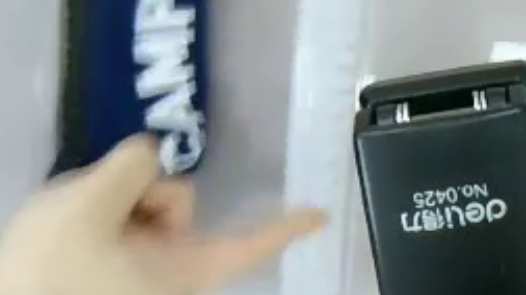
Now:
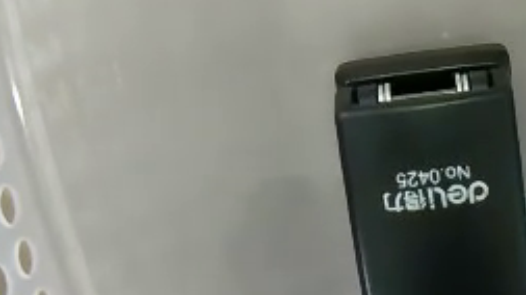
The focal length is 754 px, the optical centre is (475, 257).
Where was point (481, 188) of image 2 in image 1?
moved
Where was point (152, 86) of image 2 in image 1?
out of view
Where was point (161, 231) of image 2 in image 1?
[378, 48]
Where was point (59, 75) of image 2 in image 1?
out of view
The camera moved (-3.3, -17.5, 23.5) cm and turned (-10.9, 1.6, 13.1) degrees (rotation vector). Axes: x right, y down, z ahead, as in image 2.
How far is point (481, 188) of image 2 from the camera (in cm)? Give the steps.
In image 1: it moved, so can't triangulate
Depth ≈ 13.4 cm
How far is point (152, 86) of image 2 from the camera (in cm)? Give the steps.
In image 1: out of view, so can't triangulate
Depth ≈ 14.3 cm
